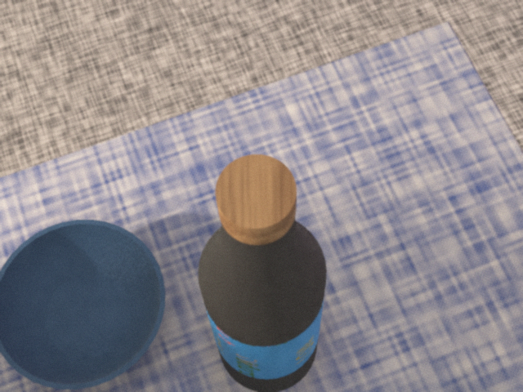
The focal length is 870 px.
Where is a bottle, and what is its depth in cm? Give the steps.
Location: (262, 277)
Edges: (198, 265), (325, 280)
Size in pixels = sqrt((325 - 198)^2 + (280 - 265)^2) = 128 px
Real size: about 5.8 cm
Distance = focal length * real size / size in pixels = 870 * 5.8 / 128 = 39.4 cm
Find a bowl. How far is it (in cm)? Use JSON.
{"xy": [79, 304], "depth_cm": 54.1}
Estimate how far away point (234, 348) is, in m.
0.434
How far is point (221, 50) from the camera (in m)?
1.607
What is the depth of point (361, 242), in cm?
55.7
